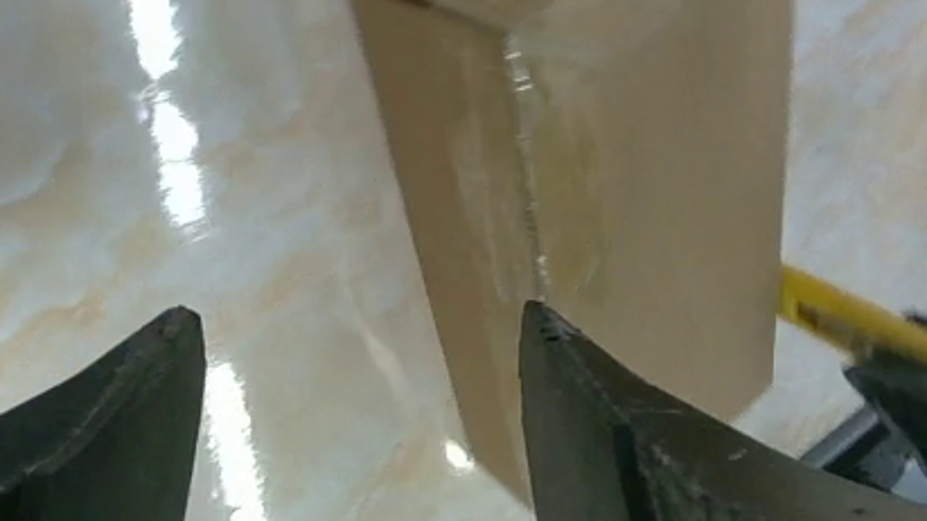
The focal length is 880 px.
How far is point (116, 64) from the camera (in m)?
0.17
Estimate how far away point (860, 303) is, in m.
0.25
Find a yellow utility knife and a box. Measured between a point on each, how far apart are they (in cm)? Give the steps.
Yellow utility knife: pixel (815, 305), depth ≈ 26.0 cm
Box: pixel (578, 43), depth ≈ 16.7 cm
Gap in the image plane ≈ 11.2 cm
Depth gap = 26.0 - 16.7 = 9.3 cm
Straight-line distance = sqrt(gap in the image plane^2 + depth gap^2) = sqrt(11.2^2 + 9.3^2) = 14.6 cm
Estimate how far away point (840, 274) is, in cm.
43.1
